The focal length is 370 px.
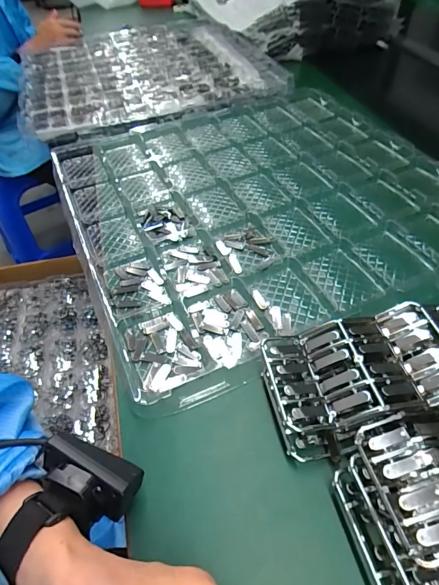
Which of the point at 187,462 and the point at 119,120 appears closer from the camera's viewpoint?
the point at 187,462

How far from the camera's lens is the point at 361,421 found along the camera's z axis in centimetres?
28.1

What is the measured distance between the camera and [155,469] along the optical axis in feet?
0.984

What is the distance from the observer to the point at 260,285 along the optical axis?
421mm

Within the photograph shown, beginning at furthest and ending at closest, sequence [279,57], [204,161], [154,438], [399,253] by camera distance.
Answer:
1. [279,57]
2. [204,161]
3. [399,253]
4. [154,438]

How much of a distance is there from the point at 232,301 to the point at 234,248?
8.3 centimetres

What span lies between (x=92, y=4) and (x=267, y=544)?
1590mm

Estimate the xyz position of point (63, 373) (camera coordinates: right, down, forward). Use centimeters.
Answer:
(-34.1, 17.7, 81.4)

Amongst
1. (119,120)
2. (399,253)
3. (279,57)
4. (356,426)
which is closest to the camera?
(356,426)

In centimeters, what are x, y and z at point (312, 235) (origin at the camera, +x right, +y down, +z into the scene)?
(11.7, -7.2, 47.1)

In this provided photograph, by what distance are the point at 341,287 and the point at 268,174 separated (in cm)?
24.0

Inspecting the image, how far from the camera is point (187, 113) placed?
68.4 centimetres

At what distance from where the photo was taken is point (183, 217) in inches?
19.76

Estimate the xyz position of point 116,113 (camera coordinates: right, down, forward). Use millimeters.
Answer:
(-184, -319, 665)

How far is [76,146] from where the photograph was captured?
620mm

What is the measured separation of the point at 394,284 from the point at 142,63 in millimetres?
768

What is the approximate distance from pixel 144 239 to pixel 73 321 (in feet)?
1.712

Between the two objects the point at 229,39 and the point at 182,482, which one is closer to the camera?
the point at 182,482

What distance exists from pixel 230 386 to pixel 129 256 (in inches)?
8.47

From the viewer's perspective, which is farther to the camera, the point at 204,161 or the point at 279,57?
the point at 279,57

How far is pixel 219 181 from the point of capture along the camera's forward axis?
556 millimetres

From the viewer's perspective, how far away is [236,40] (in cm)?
90.2

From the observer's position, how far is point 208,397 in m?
0.334
